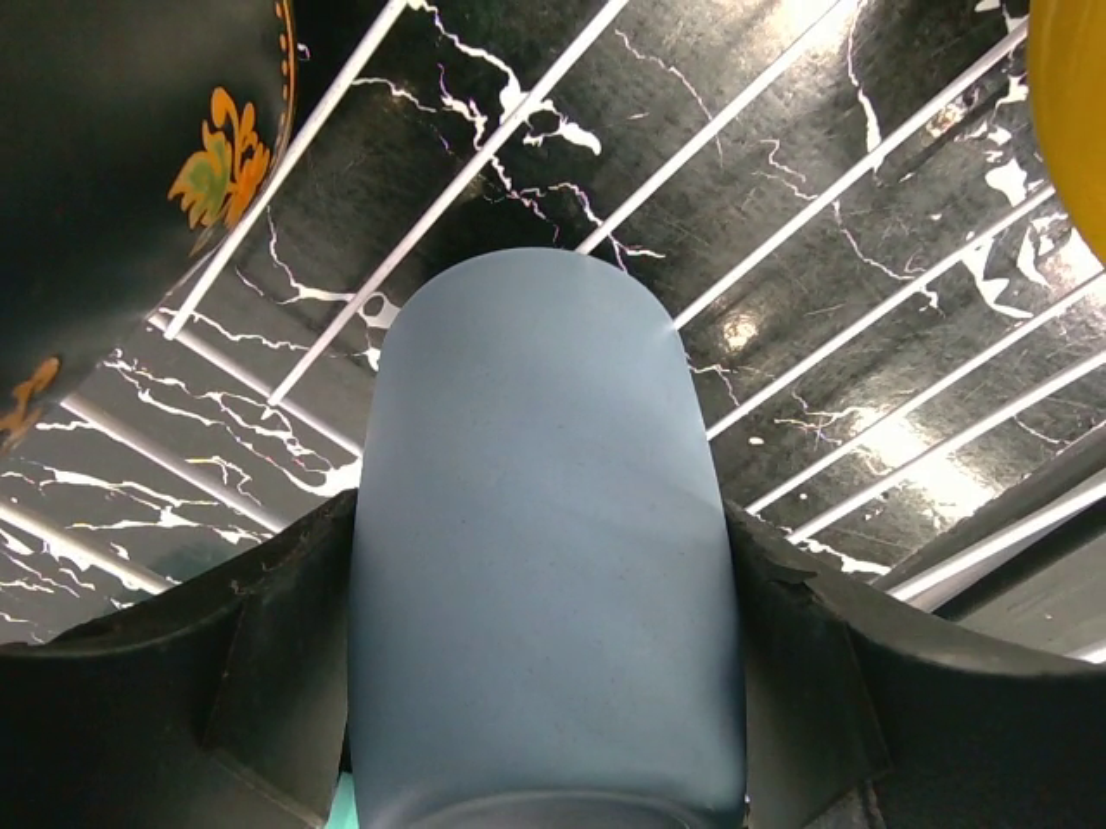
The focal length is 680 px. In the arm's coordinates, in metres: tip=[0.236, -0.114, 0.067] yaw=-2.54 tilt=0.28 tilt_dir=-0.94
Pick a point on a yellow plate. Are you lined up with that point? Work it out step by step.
Yellow plate: pixel (1065, 26)
Going straight down, the gripper lands at: (551, 377)
Offset right in the picture ≈ 0.084 m
Offset up in the picture ≈ 0.093 m
Picture right, in the arm's axes = (cos(yaw), sin(yaw)) = (cos(-2.54), sin(-2.54)) = (-0.824, -0.566)
Picture up, in the arm's axes = (-sin(yaw), cos(yaw)) = (0.566, -0.824)
Move = offset right × picture right + offset up × picture up = 0.084 × (-0.824, -0.566) + 0.093 × (0.566, -0.824) = (-0.017, -0.124) m
Goal = tip + move = (0.236, -0.114) + (-0.017, -0.124) = (0.219, -0.238) m
Distance to move = √((-0.017)² + (-0.124)²) = 0.125 m
Lined up (within 0.02 m)? 0.125 ≥ 0.02, so no
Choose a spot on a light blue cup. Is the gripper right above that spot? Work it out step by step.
Light blue cup: pixel (546, 665)
Going straight down, the gripper lands at: (551, 377)
Offset right in the picture ≈ 0.001 m
Offset up in the picture ≈ 0.017 m, ignoring height (the point only appears below the landing spot because of the viewpoint)
Picture right, in the arm's axes = (cos(yaw), sin(yaw)) = (cos(-2.54), sin(-2.54)) = (-0.824, -0.566)
Picture up, in the arm's axes = (-sin(yaw), cos(yaw)) = (0.566, -0.824)
Move = offset right × picture right + offset up × picture up = 0.001 × (-0.824, -0.566) + 0.017 × (0.566, -0.824) = (0.009, -0.015) m
Goal = tip + move = (0.236, -0.114) + (0.009, -0.015) = (0.245, -0.129) m
Distance to move = √(0.009² + (-0.015)²) = 0.017 m
Lined up (within 0.02 m)? 0.017 < 0.02, so yes
